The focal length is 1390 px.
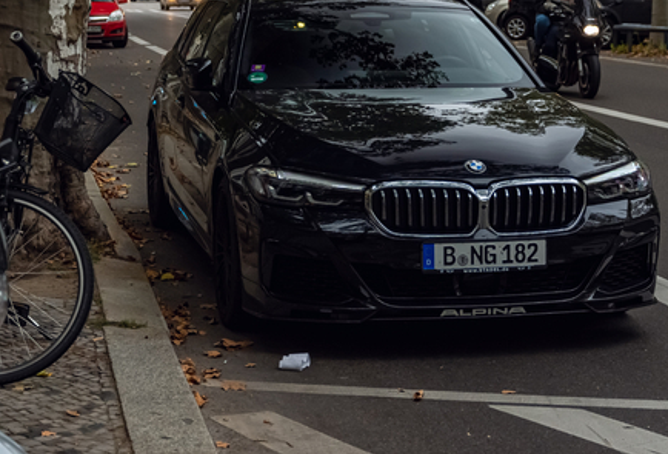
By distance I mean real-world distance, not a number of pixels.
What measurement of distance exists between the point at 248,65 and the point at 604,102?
429 inches

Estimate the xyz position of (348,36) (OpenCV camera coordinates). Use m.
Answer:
(0.08, -0.98, 7.14)

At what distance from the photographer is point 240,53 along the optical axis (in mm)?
6967

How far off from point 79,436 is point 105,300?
6.07 ft

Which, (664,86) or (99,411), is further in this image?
(664,86)

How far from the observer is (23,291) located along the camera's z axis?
17.5ft

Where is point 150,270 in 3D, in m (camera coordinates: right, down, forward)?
(-0.97, 0.23, 7.40)

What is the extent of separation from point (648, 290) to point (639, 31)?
2253 centimetres

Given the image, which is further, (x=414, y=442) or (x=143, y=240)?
(x=143, y=240)

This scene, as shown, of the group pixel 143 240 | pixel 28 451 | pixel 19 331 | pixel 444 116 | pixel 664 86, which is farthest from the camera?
pixel 664 86

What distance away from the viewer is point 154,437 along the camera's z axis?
14.8 ft

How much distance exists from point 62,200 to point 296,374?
92.1 inches

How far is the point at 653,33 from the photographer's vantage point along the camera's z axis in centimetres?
2742

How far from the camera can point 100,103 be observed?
5685mm

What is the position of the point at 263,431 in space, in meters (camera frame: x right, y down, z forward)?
(-0.24, 0.70, 4.81)

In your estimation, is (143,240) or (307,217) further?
(143,240)

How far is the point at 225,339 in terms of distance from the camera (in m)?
6.00

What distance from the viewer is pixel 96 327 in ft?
19.3

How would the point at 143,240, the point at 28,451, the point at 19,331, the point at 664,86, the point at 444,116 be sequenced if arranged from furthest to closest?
the point at 664,86, the point at 143,240, the point at 444,116, the point at 19,331, the point at 28,451

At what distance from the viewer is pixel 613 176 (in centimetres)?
580

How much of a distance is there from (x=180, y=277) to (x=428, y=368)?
201cm

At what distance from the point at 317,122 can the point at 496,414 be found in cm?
167

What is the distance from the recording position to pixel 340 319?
5638 millimetres
